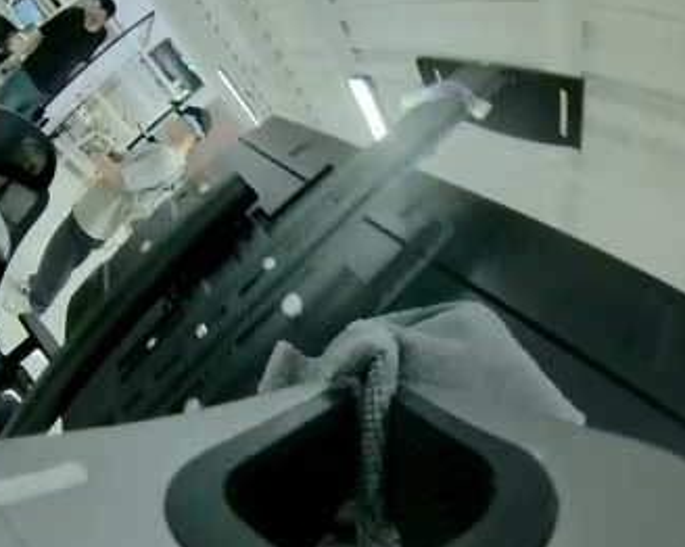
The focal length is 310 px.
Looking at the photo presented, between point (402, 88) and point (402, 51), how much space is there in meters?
0.35

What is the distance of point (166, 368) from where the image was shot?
292 millimetres

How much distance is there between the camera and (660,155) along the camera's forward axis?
0.98 meters

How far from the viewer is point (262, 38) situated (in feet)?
9.76

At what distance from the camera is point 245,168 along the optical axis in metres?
0.64

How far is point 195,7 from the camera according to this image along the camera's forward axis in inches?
134.39

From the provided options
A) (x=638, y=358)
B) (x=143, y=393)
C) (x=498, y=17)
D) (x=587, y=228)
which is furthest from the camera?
(x=587, y=228)

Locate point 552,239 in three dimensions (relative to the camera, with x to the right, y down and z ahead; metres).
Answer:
(0.231, -0.033, 0.303)

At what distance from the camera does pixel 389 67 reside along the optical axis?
201.0cm

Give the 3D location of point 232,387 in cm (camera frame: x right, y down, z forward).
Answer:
(-9.0, 9.4, 25.4)

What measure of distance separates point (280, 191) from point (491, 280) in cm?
37.4

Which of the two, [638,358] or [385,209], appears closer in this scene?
[638,358]

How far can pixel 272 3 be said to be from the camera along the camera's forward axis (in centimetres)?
230.7

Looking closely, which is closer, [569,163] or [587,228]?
[569,163]

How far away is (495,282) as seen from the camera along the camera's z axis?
295 millimetres

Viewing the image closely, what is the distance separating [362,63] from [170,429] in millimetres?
2758

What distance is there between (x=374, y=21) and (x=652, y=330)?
2308 mm

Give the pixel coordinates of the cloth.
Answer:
(435, 358)
